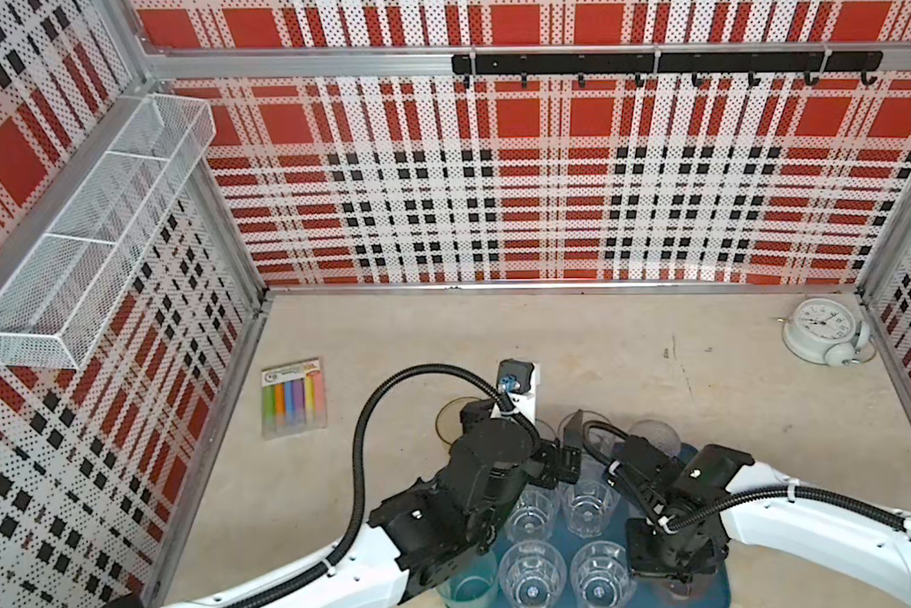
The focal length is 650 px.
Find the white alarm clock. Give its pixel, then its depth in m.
(821, 329), 1.113 m
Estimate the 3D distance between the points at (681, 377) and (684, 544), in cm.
46.4
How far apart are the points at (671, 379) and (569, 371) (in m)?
0.176
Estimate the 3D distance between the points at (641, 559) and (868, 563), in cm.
29.3
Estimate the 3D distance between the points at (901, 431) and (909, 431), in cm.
1.2
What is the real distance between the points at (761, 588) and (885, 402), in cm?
40.9
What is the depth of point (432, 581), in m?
0.562
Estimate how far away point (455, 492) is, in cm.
57.5
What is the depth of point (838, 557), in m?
0.511
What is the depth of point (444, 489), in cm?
58.9
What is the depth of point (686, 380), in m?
1.095
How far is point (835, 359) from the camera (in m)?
1.075
